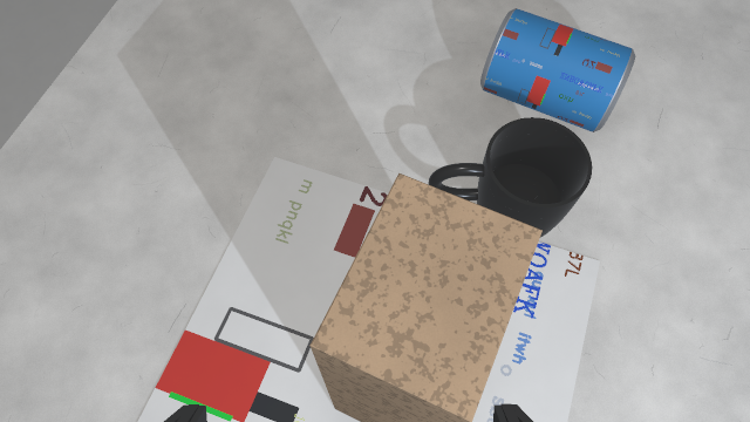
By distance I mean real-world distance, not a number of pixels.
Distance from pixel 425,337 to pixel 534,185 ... 27.2 cm
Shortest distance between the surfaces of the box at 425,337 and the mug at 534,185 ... 8.0 cm
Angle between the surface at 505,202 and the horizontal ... 90 degrees
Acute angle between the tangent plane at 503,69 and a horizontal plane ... 65 degrees
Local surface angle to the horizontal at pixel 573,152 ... 89 degrees
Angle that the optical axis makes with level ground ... 63 degrees
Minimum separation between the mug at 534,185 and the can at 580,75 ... 4.1 cm
